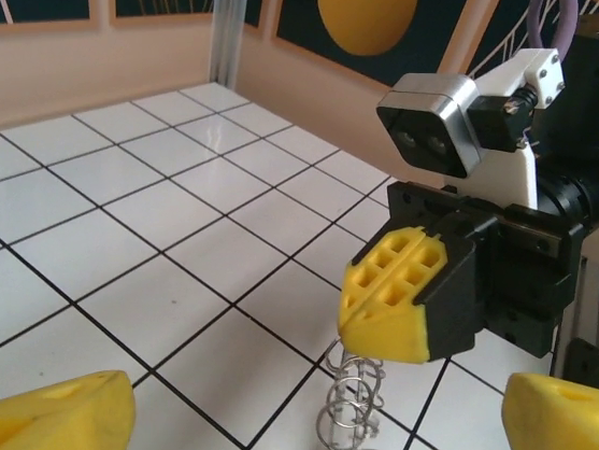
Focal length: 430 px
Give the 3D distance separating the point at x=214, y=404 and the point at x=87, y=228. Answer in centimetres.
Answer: 24.1 centimetres
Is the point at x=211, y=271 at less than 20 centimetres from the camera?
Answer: nope
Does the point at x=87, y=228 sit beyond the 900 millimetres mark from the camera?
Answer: nope
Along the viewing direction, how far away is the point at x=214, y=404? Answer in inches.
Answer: 13.2 inches
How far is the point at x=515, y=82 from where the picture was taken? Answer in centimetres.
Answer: 16.8 centimetres
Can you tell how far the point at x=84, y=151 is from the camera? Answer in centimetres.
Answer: 56.3 centimetres
